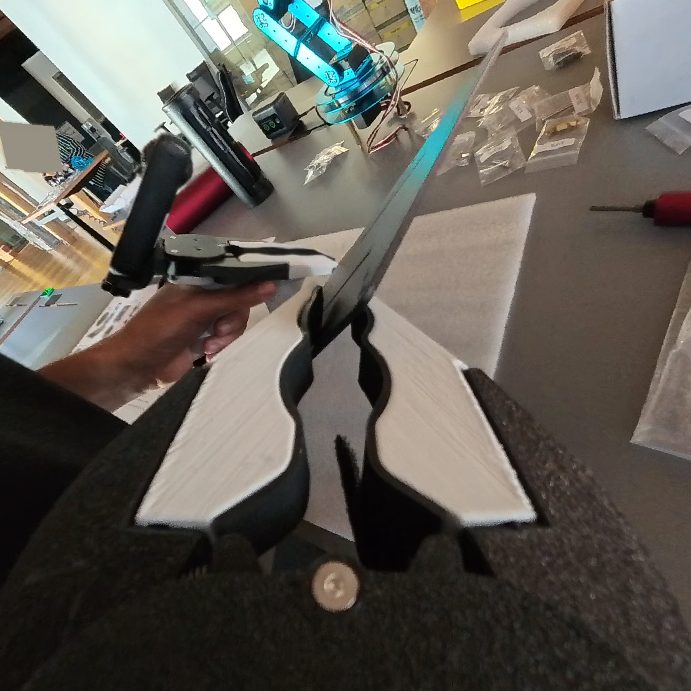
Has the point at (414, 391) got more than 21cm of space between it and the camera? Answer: nope
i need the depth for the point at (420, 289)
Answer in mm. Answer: 324
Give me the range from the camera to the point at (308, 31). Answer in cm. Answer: 49.3
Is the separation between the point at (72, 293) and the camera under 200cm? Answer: nope
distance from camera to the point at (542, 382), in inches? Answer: 9.1
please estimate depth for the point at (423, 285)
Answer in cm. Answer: 32.7
